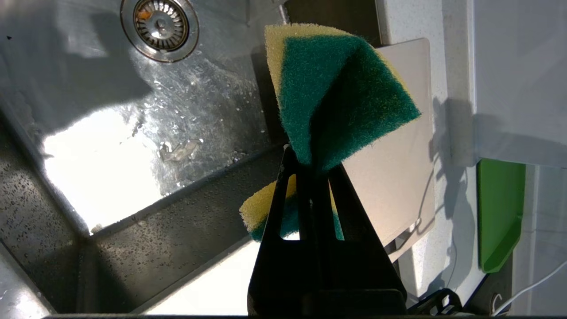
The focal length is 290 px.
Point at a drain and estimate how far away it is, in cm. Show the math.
Location: (160, 25)
Endpoints: (125, 31), (198, 31)
Apparent size = 198 - 125 = 73 px
Real size ≈ 11.1 cm
Distance = focal length * real size / apparent size = 290 * 11.1 / 73 = 44.1 cm
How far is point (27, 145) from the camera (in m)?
0.376
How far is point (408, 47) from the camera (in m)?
0.454
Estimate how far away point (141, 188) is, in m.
0.466
